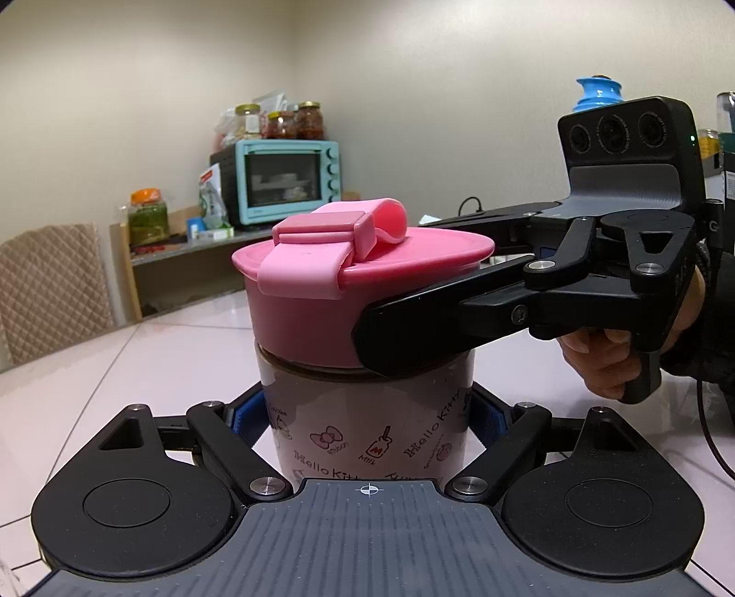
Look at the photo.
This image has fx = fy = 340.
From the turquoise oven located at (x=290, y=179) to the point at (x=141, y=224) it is 0.55 m.
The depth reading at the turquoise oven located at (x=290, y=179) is 1.17 m.
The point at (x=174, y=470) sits 0.06 m from the camera.
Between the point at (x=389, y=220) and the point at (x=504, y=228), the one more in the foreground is the point at (x=389, y=220).
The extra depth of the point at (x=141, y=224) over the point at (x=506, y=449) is 0.84 m.
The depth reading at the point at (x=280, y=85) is 1.28 m.
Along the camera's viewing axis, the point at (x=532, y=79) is 0.75 m out.
